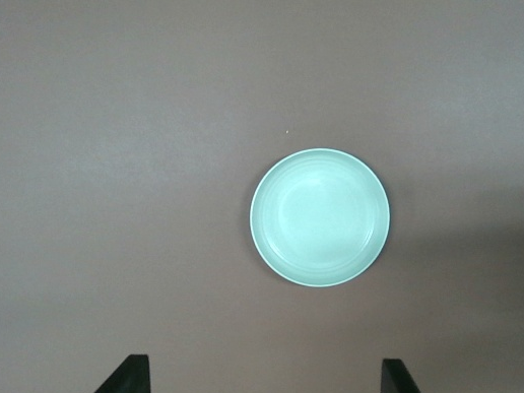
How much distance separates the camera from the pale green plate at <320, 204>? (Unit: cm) 53.8 centimeters
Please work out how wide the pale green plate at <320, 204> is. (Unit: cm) 18.5 centimeters
